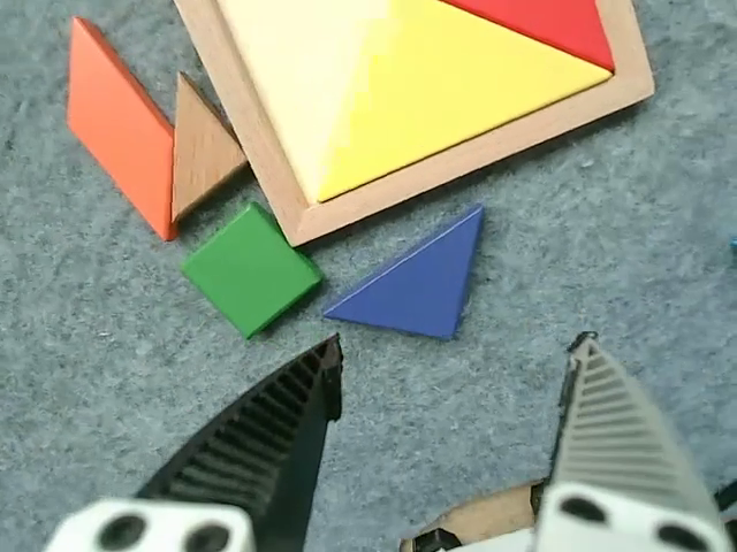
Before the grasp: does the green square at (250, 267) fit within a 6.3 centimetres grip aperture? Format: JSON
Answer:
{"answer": true}
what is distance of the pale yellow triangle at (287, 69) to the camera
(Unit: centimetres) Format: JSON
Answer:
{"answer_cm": 16.3}
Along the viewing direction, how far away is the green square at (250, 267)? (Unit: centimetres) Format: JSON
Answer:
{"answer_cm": 17.6}
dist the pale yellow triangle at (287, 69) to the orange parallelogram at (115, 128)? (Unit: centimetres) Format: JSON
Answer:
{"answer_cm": 5.8}
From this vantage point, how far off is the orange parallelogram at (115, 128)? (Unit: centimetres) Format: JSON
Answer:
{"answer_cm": 16.7}
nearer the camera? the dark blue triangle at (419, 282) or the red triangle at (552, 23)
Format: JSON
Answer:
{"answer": "red triangle"}
